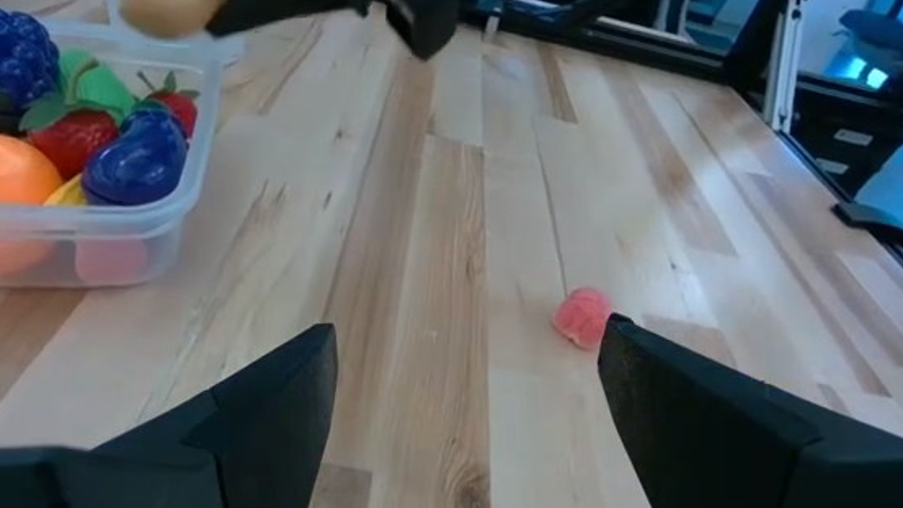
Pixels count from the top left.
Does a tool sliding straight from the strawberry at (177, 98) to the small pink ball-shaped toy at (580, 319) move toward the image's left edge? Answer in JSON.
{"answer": "no"}
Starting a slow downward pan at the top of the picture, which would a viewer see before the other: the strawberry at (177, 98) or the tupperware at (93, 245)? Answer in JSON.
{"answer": "the strawberry"}
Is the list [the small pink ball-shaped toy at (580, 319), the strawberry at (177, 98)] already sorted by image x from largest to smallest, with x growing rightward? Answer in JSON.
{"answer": "yes"}
